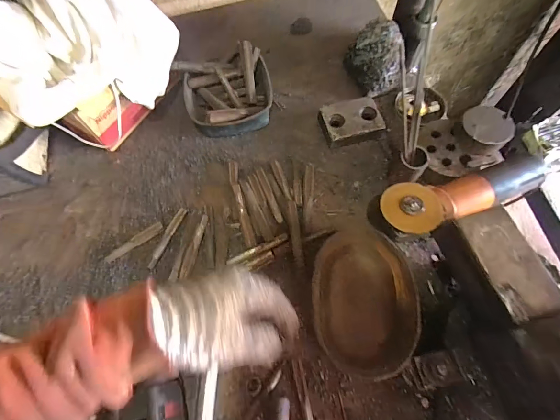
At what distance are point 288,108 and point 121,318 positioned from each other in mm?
470

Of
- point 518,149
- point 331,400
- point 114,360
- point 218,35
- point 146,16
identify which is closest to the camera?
point 114,360

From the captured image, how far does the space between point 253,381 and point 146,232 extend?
0.28 metres

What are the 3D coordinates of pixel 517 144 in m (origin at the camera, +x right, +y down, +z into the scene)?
(0.764, -0.210, 1.028)

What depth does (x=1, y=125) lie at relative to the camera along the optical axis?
473 mm

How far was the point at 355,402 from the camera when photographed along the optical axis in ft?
1.40

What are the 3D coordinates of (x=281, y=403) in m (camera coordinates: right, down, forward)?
(0.002, 0.249, 0.410)

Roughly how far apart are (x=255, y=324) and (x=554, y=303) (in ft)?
1.02

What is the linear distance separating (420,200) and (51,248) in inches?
22.52

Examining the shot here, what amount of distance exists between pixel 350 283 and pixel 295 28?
0.51 meters

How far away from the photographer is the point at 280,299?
13.01 inches

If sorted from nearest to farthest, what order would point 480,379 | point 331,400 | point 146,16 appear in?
point 480,379 < point 331,400 < point 146,16

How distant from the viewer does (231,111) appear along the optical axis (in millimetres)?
538

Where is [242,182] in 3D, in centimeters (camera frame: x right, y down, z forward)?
(-6.3, -4.7, 53.3)

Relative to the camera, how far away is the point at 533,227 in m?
1.29

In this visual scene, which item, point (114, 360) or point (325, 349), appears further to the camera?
point (325, 349)

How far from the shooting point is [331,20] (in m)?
0.71

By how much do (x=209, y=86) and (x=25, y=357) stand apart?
19.30 inches

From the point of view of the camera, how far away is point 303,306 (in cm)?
47.4

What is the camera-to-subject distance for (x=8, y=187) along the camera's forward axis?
1.692ft

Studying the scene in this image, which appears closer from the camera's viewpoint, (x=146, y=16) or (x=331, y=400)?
(x=331, y=400)

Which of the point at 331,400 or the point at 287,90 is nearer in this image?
the point at 331,400

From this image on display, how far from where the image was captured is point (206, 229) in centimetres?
51.0
